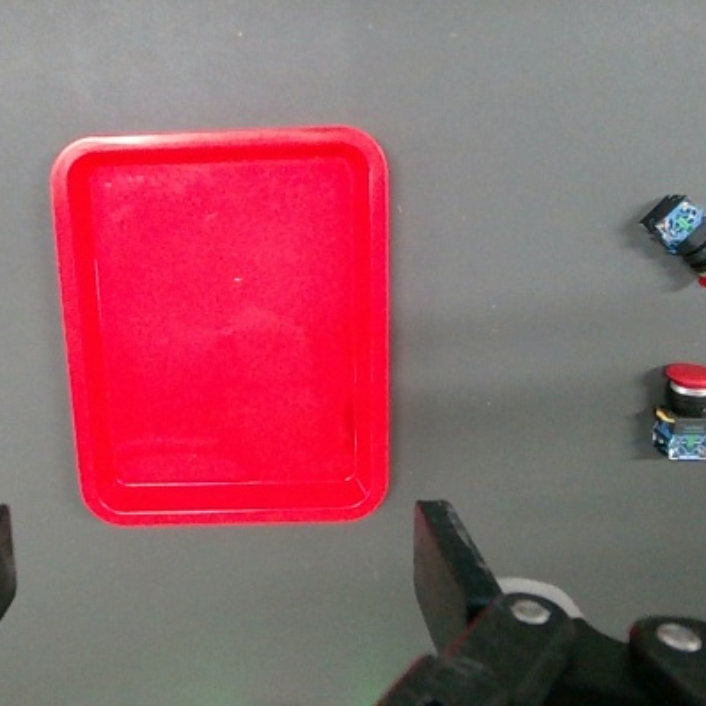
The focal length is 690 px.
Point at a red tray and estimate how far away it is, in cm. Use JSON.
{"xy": [224, 254], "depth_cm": 57.9}
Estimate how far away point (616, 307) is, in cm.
58.3
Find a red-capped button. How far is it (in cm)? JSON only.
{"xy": [689, 376], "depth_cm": 56.8}
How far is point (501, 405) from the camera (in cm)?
60.2
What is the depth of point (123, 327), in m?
0.594
